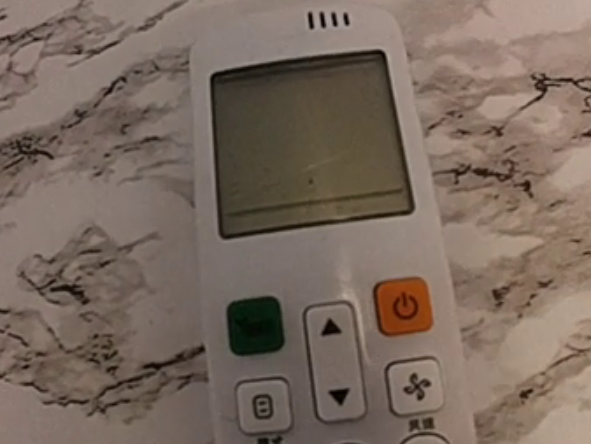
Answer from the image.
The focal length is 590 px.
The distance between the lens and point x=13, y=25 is 0.16 m.
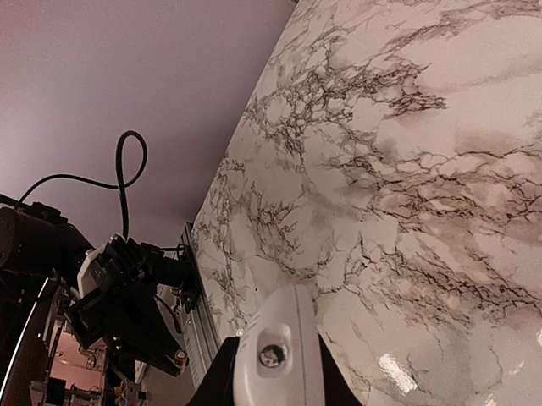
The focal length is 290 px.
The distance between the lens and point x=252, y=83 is 0.75 m.
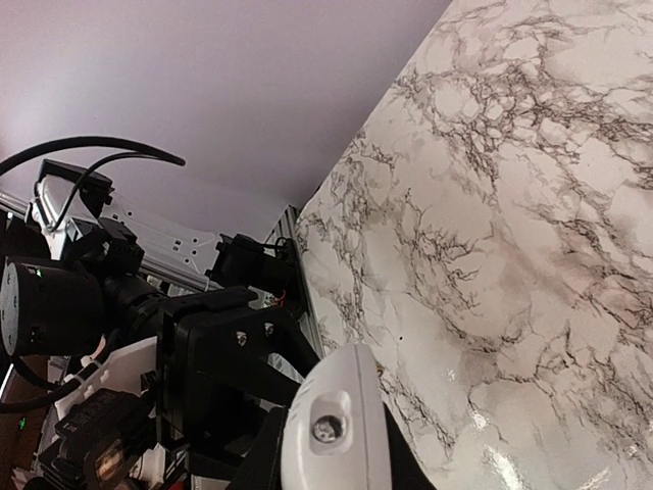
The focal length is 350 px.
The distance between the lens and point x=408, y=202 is 0.43 m.
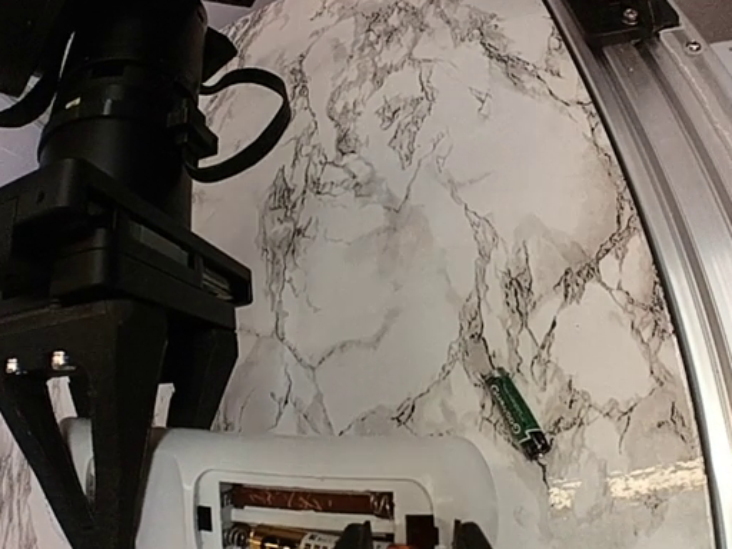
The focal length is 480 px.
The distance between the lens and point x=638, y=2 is 0.25 m.
